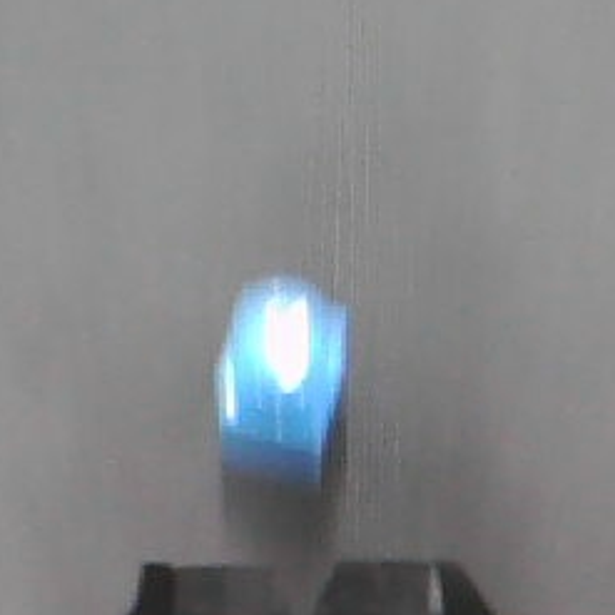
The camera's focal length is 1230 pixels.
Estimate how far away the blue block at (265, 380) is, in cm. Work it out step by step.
True size: about 3.4 cm
Edge pixels: (216, 373), (342, 393)
Size in pixels = sqrt((342 - 216)^2 + (393 - 373)^2) = 128 px
Depth = focal length * true size / size in pixels = 1230 * 3.4 / 128 = 32.7 cm
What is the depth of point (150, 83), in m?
0.424
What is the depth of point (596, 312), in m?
0.387
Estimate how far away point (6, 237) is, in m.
0.398
